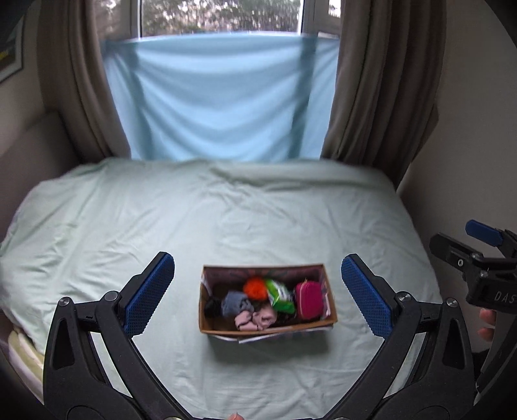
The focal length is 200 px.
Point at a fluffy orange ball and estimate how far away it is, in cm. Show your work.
Location: (255, 288)
Endpoints: (242, 288), (267, 288)
Span in the image = 267 - 242 = 25 px
Physical span ~ 6.1 cm
Distance from the camera = focal length * physical span / span in the image = 200 * 6.1 / 25 = 48.8 cm
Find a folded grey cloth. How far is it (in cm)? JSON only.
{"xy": [235, 302], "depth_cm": 42.7}
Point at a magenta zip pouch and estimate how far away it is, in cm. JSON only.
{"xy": [310, 299], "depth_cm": 43.9}
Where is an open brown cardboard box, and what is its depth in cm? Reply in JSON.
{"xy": [206, 310], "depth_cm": 39.8}
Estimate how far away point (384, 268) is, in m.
0.56
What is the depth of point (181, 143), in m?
1.08
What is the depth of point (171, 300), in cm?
47.0
